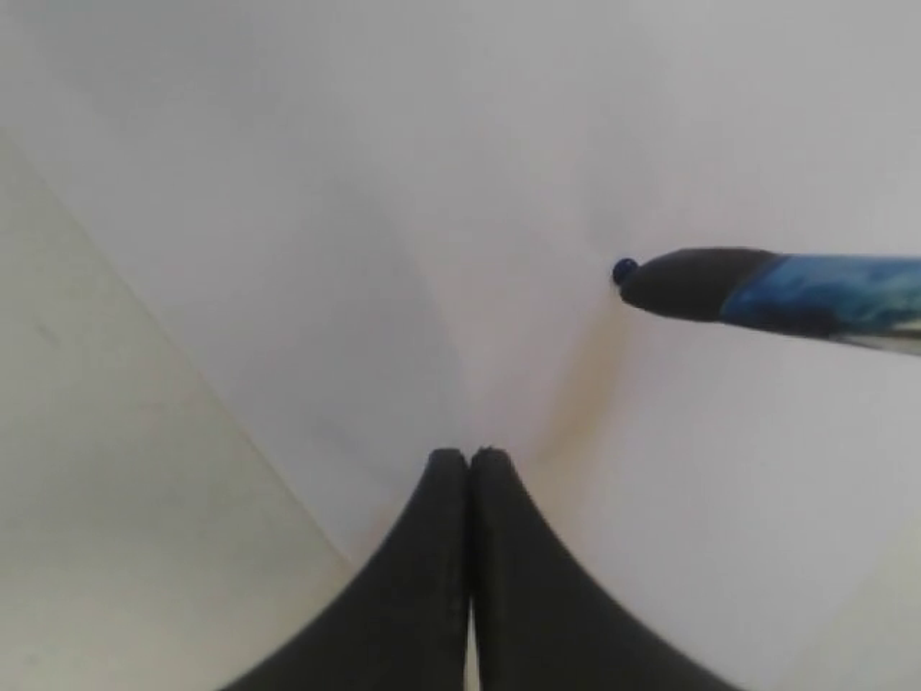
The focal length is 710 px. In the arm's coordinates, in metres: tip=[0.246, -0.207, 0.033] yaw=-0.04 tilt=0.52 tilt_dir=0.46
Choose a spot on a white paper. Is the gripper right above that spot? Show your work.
White paper: at (361, 216)
Spot straight below the gripper: (431, 474)
Offset right in the picture ≈ -0.013 m
Offset up in the picture ≈ 0.048 m
Picture right, in the arm's axes = (cos(yaw), sin(yaw)) = (cos(-0.04), sin(-0.04)) = (0.999, -0.040)
Picture up, in the arm's axes = (-sin(yaw), cos(yaw)) = (0.040, 0.999)
Move = offset right · picture right + offset up · picture up = -0.013 · (0.999, -0.040) + 0.048 · (0.040, 0.999) = (-0.011, 0.048) m
New position = tip + move = (0.246, -0.207) + (-0.011, 0.048) = (0.235, -0.159) m
Distance to move = √((-0.011)² + 0.048²) = 0.049 m
Lined up (within 0.02 m)? 0.049 ≥ 0.02, so no
